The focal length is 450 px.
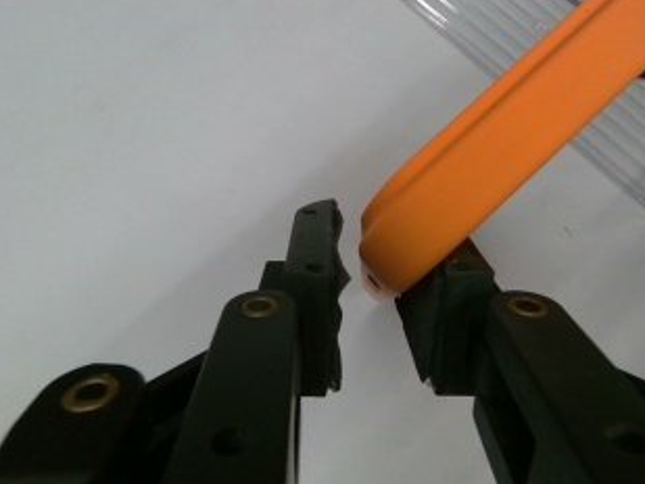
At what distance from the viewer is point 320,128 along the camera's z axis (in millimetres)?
263

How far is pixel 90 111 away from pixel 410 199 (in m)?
0.25

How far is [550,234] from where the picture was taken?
242 millimetres

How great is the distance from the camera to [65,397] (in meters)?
0.06

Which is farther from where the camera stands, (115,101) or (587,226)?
(115,101)

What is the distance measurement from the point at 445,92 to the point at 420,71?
2.0cm

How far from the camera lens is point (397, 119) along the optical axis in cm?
26.2

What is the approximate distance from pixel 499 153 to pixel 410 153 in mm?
175

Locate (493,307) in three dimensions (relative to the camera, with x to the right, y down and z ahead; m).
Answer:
(0.028, 0.011, 0.074)

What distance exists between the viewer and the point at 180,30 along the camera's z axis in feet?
0.93

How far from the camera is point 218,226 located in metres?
0.25

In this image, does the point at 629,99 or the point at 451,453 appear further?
the point at 629,99

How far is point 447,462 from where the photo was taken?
0.22 meters

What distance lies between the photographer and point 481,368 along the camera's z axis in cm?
7.9

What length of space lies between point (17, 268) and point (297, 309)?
23.6 cm

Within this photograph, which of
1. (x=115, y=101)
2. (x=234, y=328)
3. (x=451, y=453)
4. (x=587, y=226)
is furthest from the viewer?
(x=115, y=101)

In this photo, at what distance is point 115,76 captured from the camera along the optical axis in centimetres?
27.7

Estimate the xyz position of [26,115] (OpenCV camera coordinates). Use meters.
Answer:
(-0.175, -0.075, 0.273)

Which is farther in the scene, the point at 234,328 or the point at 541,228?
the point at 541,228

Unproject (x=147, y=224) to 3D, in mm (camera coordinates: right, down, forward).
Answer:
(-96, -10, 254)

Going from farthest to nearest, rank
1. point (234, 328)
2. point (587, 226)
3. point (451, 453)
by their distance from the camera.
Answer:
point (587, 226) > point (451, 453) > point (234, 328)

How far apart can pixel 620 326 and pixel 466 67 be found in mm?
169

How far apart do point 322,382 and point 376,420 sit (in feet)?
0.51
